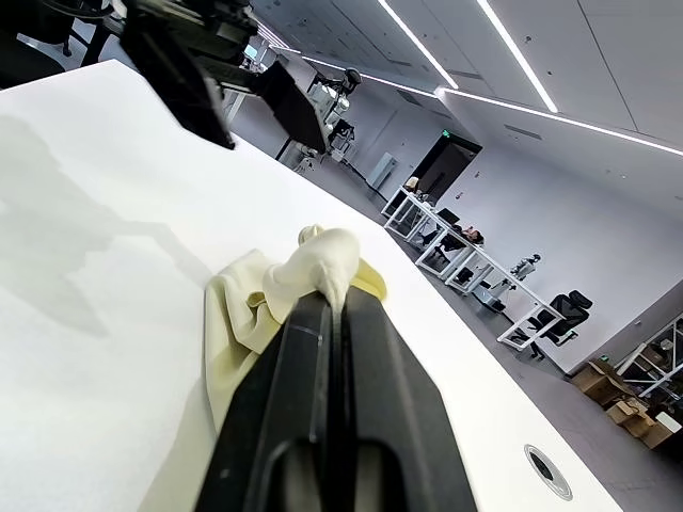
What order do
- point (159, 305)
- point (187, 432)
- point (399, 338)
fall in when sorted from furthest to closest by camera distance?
1. point (159, 305)
2. point (187, 432)
3. point (399, 338)

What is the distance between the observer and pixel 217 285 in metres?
0.232

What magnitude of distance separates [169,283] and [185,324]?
37 millimetres

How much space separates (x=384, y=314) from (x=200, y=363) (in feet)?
0.462

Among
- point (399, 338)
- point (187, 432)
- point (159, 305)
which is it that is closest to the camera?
point (399, 338)

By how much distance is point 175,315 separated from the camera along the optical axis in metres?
0.193

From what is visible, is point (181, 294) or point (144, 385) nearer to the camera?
point (144, 385)

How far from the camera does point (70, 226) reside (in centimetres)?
20.0

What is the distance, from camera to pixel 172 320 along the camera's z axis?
0.620 feet

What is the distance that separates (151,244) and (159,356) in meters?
0.101

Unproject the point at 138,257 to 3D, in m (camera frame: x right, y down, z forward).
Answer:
(-0.133, -0.011, 0.214)

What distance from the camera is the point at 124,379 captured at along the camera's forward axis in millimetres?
147

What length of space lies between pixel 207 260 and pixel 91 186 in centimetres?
10.0

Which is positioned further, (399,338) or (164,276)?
(164,276)

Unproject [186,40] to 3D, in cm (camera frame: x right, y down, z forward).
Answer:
(-8.6, -13.2, 18.2)

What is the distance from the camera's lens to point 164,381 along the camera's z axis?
0.518 ft

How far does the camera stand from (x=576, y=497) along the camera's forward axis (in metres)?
0.339

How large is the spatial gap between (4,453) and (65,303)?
3.02 inches

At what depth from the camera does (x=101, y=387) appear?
5.46 inches

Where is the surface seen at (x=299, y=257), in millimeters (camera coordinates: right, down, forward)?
(-13, -5, 105)

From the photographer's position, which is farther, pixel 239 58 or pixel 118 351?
pixel 239 58

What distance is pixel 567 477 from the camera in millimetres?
365

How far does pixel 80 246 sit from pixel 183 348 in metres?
0.089
